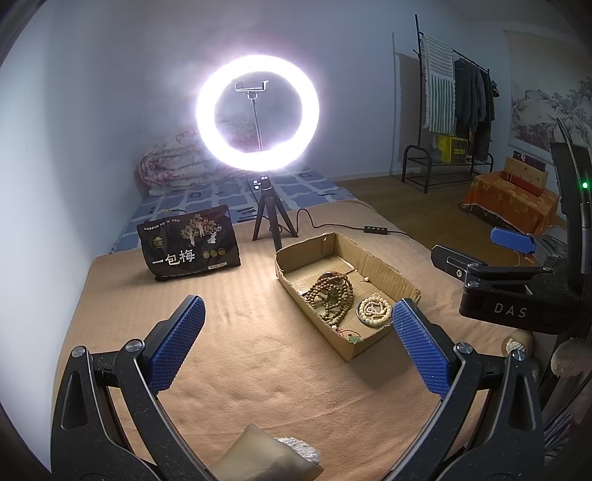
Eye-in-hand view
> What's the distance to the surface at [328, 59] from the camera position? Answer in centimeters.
146.3 cm or so.
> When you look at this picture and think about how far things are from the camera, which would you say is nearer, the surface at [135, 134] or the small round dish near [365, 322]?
The small round dish near [365, 322], by the look of it.
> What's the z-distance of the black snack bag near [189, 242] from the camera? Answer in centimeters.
Roughly 49.2 cm.
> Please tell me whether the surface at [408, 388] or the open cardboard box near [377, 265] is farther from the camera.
The open cardboard box near [377, 265] lies farther out.
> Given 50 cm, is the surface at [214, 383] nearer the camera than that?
yep
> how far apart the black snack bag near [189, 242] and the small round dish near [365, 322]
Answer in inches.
Estimated: 16.3 in.
